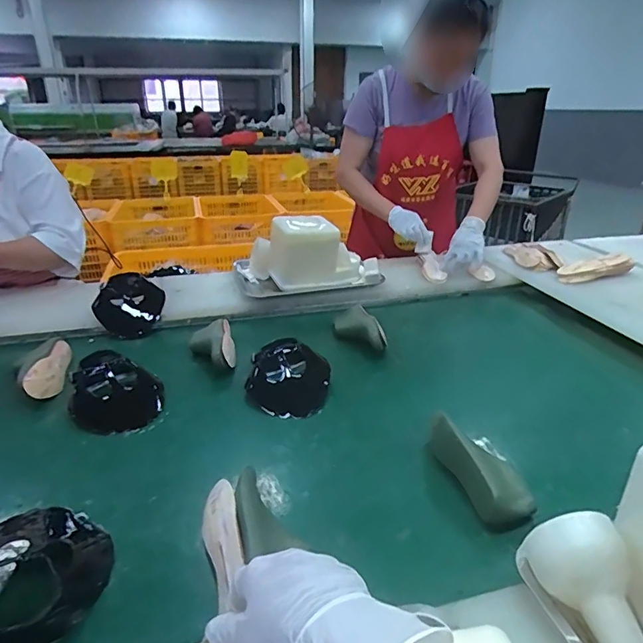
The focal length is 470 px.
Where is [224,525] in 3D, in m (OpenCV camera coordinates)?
(-0.115, 0.243, 0.561)

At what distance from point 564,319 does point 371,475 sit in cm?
77.7

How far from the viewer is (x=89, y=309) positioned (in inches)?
46.40

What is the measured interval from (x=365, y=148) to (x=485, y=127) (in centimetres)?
36.4

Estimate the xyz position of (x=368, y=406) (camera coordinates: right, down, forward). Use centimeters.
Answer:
(8.6, 15.3, 85.2)

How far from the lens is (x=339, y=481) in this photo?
2.298ft

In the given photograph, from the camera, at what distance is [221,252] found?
1835mm

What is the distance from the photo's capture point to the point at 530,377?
3.208 ft

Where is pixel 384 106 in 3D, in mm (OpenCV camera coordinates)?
(184, -630, 1384)

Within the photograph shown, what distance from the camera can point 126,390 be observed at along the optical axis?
2.871 ft

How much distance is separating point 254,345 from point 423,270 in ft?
1.79

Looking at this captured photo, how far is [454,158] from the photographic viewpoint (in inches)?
56.73

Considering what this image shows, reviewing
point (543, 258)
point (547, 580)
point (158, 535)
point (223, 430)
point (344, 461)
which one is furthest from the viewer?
point (543, 258)

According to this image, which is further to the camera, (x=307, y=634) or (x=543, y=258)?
(x=543, y=258)

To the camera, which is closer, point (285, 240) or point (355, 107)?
point (285, 240)

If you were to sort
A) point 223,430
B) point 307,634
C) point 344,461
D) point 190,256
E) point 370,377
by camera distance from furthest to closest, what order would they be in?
point 190,256 → point 370,377 → point 223,430 → point 344,461 → point 307,634

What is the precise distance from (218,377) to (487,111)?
1124mm

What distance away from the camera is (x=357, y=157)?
1477 millimetres

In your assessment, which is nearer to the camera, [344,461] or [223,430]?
[344,461]

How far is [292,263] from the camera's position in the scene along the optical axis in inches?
49.78

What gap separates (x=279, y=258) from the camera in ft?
4.13

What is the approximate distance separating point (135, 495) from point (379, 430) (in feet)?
1.27

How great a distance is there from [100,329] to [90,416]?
0.38 meters
